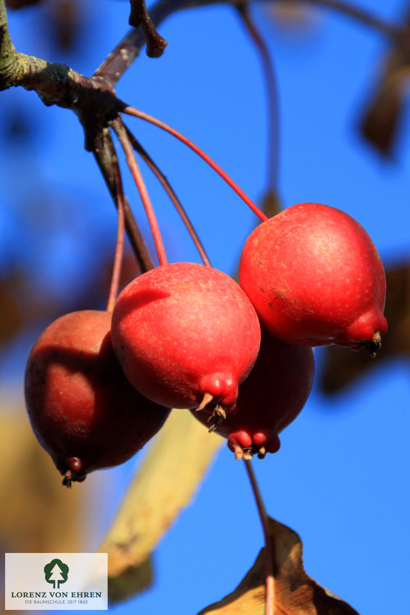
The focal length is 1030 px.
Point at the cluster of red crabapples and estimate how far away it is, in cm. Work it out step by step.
Position in the image: (207, 343)
Edge pixels: (33, 427), (379, 262)
Size in the image = √((379 − 33)² + (427 − 262)²) = 383 px
Real size ≈ 5.9 cm
Distance = focal length × real size ÷ size in the image = 1030 × 5.9 ÷ 383 = 15.9 cm
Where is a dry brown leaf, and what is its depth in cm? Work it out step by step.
Position in the image: (159, 494)
Edge pixels: (110, 597), (197, 421)
Size in the image = √((197 − 110)² + (597 − 421)²) = 196 px
Real size ≈ 4.2 cm
Distance = focal length × real size ÷ size in the image = 1030 × 4.2 ÷ 196 = 22.1 cm
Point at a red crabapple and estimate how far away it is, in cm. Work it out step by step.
Position in the image: (85, 397)
Edge pixels: (60, 317), (107, 466)
Size in the image = √((107 − 60)² + (466 − 317)²) = 156 px
Real size ≈ 2.5 cm
Distance = focal length × real size ÷ size in the image = 1030 × 2.5 ÷ 156 = 16.5 cm
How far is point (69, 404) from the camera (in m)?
0.164
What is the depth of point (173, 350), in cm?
14.9
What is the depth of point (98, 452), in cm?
16.7
